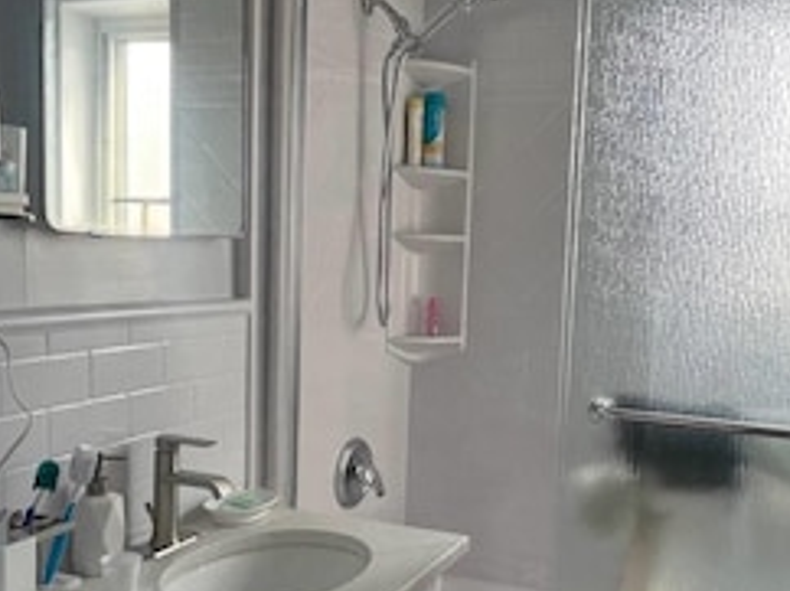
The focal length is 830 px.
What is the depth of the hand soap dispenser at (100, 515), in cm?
121.1
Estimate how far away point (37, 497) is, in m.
1.166
